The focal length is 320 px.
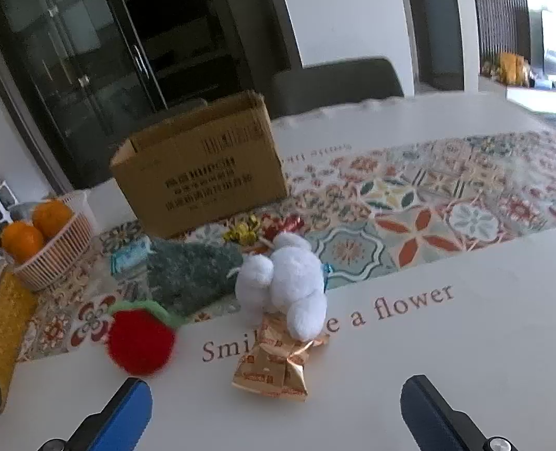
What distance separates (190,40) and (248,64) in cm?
189.2

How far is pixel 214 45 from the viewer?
9.907 feet

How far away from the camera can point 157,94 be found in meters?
1.533

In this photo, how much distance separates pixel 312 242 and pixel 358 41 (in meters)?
1.437

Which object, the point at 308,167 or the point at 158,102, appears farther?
the point at 158,102

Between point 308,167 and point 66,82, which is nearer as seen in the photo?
point 308,167

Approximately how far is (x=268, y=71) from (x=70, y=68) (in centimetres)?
110.7

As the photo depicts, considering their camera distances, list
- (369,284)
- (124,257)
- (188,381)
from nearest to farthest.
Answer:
(188,381) < (369,284) < (124,257)

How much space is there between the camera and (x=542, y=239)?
0.316 m

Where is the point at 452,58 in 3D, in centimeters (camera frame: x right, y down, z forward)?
(178.0, -185.4, 267.7)

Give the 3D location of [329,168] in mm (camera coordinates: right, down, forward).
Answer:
(89, -101, 546)

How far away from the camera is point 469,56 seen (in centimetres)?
223.9

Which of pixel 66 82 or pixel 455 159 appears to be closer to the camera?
pixel 455 159

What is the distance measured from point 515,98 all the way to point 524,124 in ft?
6.669

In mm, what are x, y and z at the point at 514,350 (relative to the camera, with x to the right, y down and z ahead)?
(227, 105, 225)

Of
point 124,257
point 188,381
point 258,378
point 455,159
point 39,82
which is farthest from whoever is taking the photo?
point 39,82

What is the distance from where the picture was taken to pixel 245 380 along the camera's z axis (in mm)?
253

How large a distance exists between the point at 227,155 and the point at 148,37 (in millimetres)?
3406

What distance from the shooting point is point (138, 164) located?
0.409 m

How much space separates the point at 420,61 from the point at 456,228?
148.79 inches

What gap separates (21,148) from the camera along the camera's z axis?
4.617 feet

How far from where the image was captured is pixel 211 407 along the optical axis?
258 mm

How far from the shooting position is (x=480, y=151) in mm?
505
